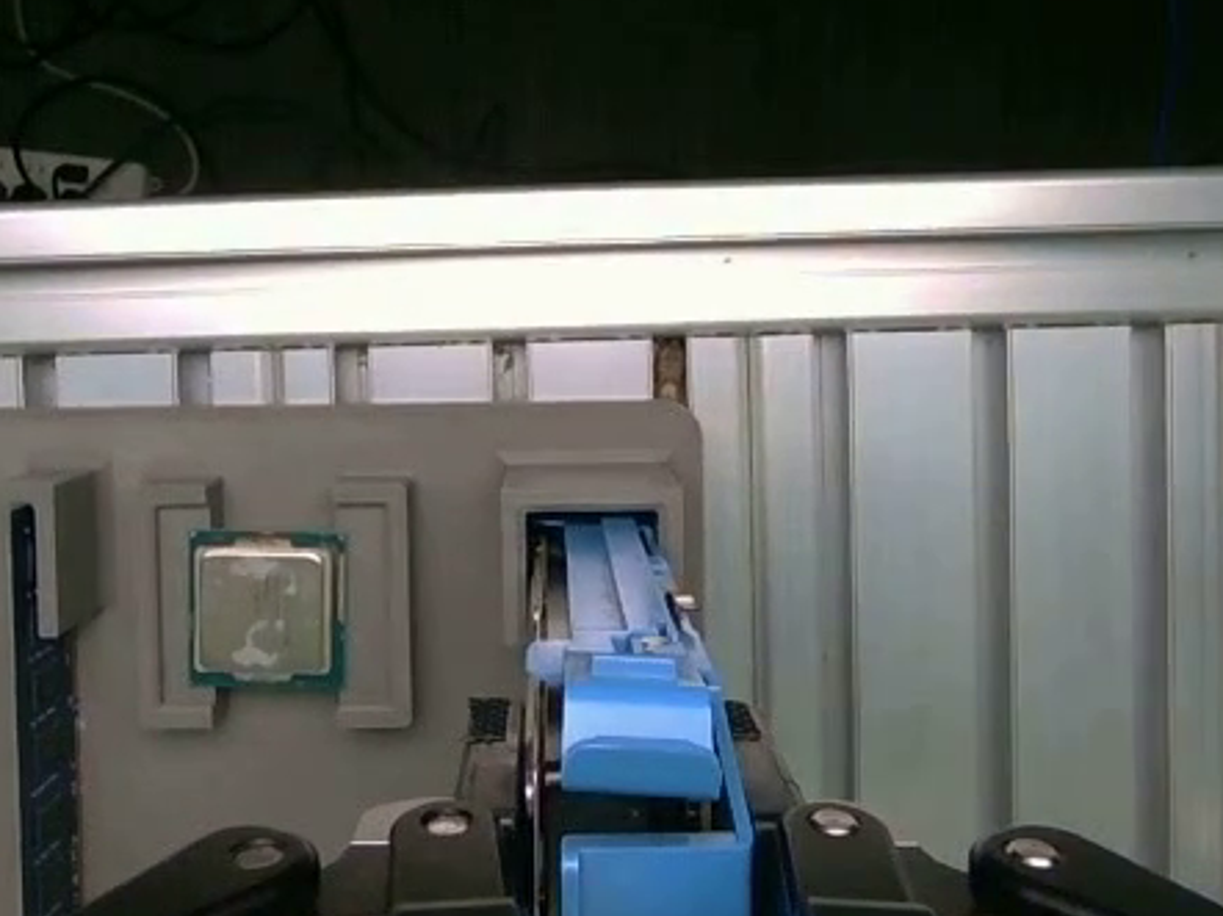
Operator: For someone facing the camera, would it be right to tell them the disk is on their right compared to the processor chip @ (264, 610)?
Robot: no
Operator: Numbering them 1 and 2 from the right in this photo, which gets number 1, the processor chip @ (264, 610) or the disk?
Robot: the disk
